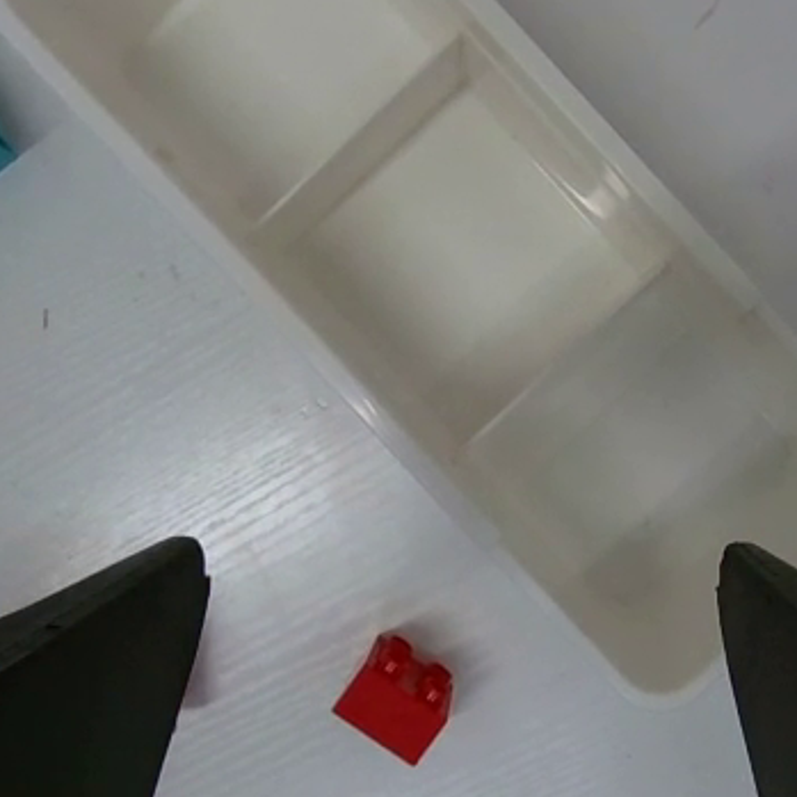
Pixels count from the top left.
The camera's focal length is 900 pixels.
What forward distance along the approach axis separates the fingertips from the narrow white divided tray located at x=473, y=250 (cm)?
approx. 15.4 cm
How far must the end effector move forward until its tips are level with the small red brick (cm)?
approx. 3.7 cm
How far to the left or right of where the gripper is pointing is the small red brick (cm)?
2.4 cm to the left
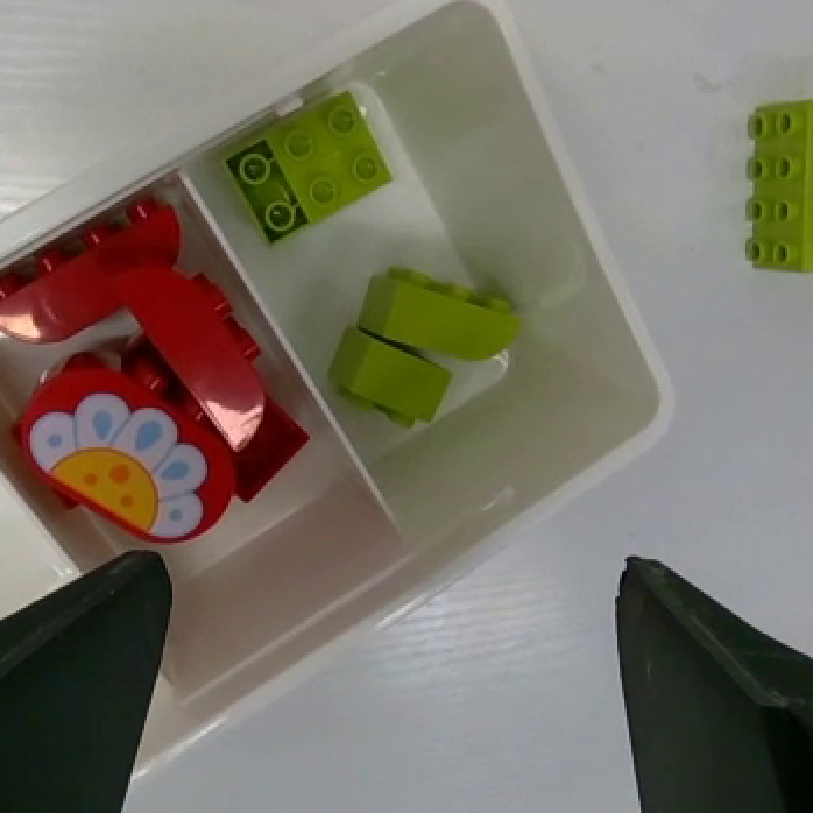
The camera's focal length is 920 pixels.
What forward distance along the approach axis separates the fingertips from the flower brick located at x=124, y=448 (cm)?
approx. 8.9 cm
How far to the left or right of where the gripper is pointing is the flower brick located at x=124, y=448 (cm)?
7.7 cm to the left
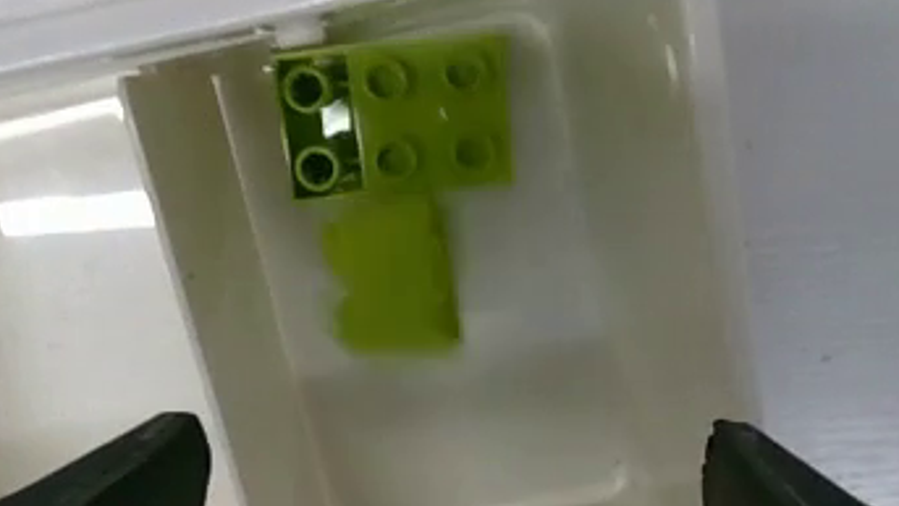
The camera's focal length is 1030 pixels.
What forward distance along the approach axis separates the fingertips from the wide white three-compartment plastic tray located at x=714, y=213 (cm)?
approx. 2.5 cm
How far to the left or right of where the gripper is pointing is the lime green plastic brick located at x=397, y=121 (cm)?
1.2 cm to the left
